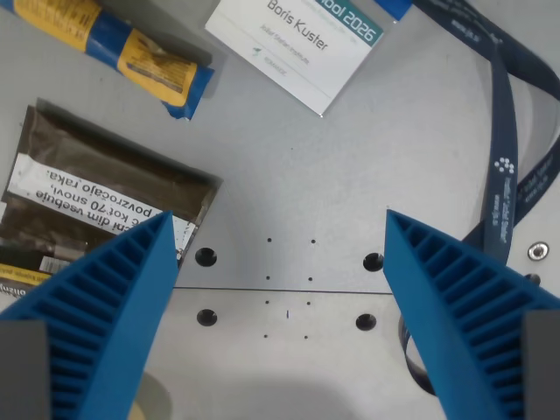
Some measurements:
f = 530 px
distance from camera to the spot at pixel x=531, y=115? 15.3 inches
distance camera the spot at pixel x=228, y=356 18.9 inches
Is the spot at pixel x=258, y=33 farther from the camera than the spot at pixel x=363, y=310, or is it the other way around? the spot at pixel x=363, y=310
How far off is the spot at pixel x=208, y=151 from whoever took this picture? 15.8 inches
What's the camera's distance to the spot at pixel x=329, y=39? 14.5 inches
Can you tell how far the spot at pixel x=497, y=39 is from the camera? 14.3 inches
